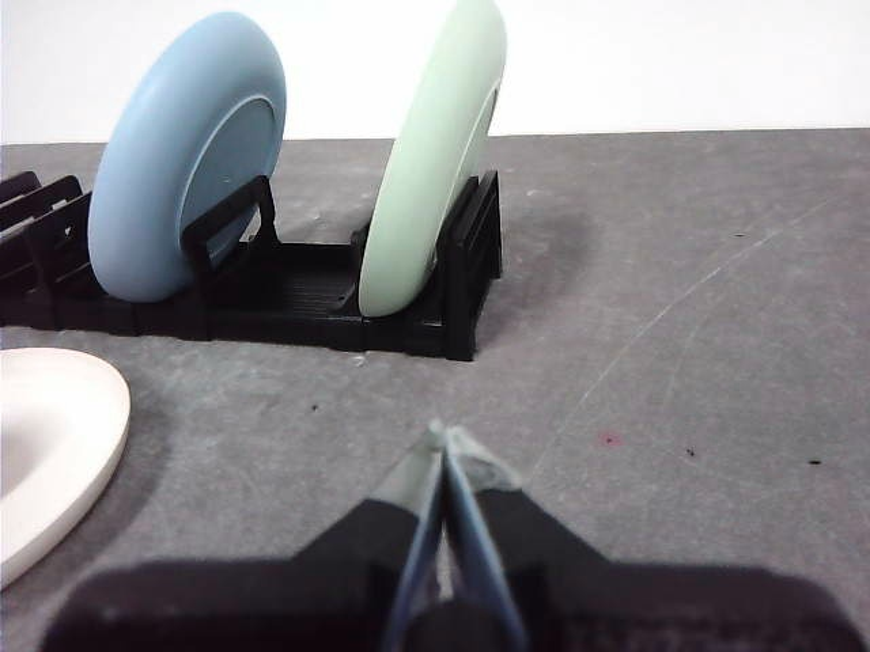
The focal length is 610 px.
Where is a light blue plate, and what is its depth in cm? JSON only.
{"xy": [200, 128], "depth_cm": 33.9}
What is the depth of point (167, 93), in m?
0.315
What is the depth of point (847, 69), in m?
0.648
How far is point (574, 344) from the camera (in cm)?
37.3
